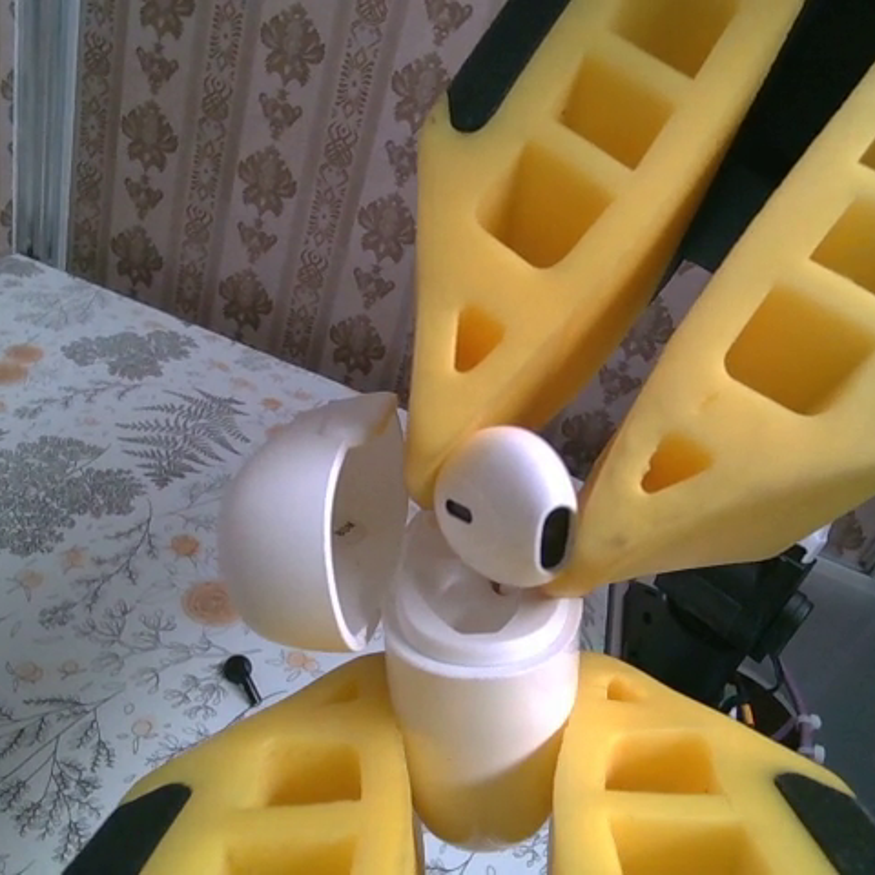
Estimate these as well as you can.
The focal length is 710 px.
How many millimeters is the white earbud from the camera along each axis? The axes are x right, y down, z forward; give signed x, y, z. (3, 5, 64)
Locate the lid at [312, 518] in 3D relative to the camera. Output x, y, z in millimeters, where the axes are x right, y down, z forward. (-14, 7, 65)
